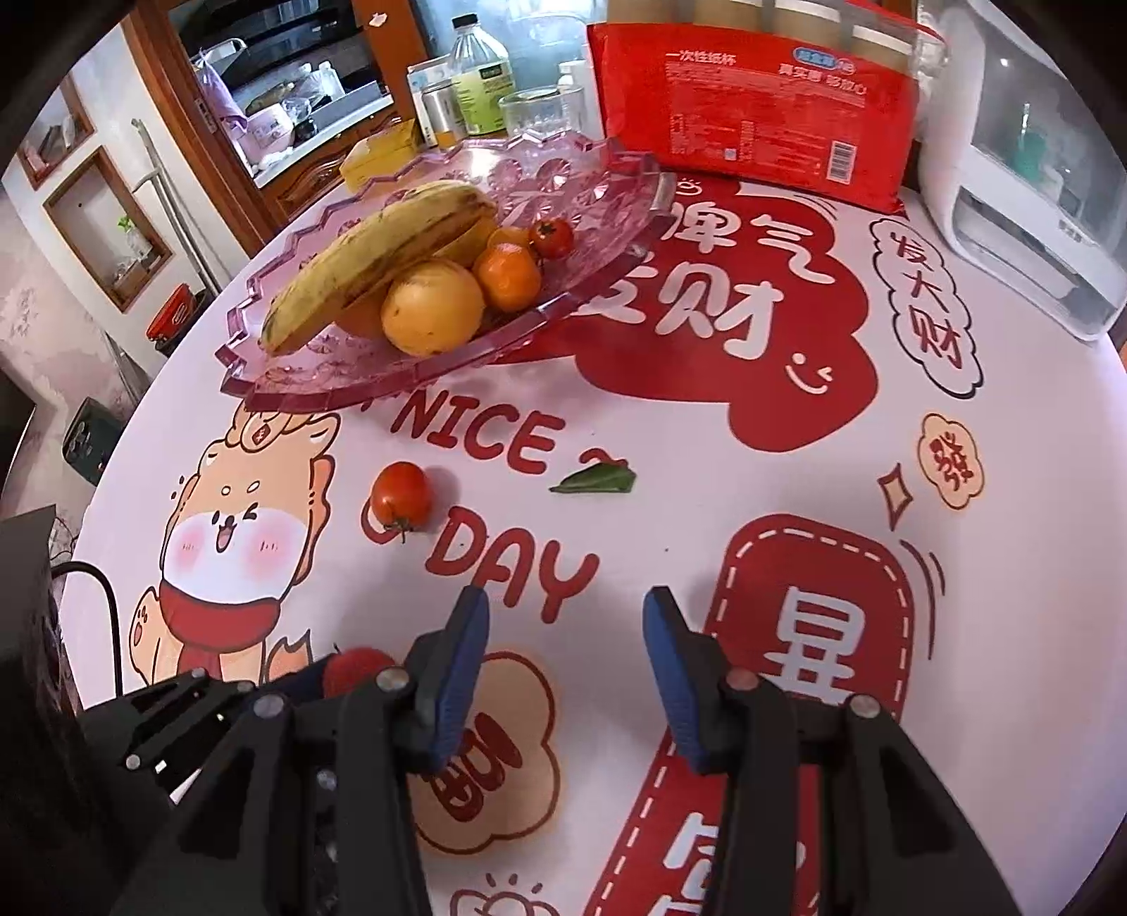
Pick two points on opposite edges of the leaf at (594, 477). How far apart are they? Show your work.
Actual span ≈ 3.1 cm
Endpoints: (564, 479), (635, 475)
Apparent span = √((635 - 564)² + (479 - 475)²) = 71 px
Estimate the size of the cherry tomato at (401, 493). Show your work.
Actual span ≈ 3.0 cm
Endpoints: (401, 461), (401, 532)
Apparent span = 532 - 461 = 71 px
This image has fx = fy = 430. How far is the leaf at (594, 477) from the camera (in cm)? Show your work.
Distance from the camera = focal length · actual span / apparent span = 430 · 3.1 / 71 = 18.8 cm
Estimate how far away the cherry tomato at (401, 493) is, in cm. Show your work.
Distance from the camera = focal length · actual span / apparent span = 430 · 3.0 / 71 = 18.2 cm
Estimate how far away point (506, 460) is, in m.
0.20
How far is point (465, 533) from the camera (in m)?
0.18
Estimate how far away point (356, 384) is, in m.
0.14
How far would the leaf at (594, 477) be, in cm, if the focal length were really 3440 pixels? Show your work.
Distance from the camera = focal length · actual span / apparent span = 3440 · 3.1 / 71 = 150.2 cm
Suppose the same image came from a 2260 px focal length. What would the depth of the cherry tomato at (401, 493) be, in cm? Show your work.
Distance from the camera = focal length · actual span / apparent span = 2260 · 3.0 / 71 = 95.5 cm
